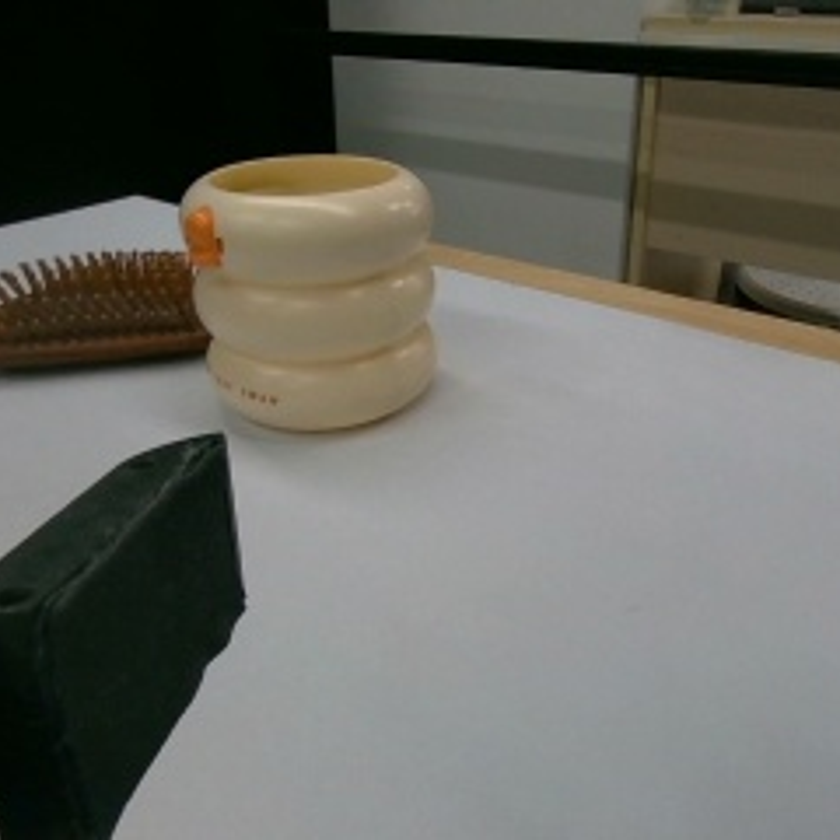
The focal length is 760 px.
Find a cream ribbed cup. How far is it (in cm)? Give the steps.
Location: (316, 292)
Edges: (197, 305), (433, 279)
Size in pixels = √((433 - 197)² + (305 - 279)²) = 237 px
True size ≈ 9.6 cm
Distance from the camera = focal length · true size / size in pixels = 760 · 9.6 / 237 = 30.8 cm
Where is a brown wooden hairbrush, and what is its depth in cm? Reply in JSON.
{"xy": [22, 316], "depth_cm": 37.4}
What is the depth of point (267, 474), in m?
0.298
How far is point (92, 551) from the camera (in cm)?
6.7
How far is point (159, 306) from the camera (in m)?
0.386
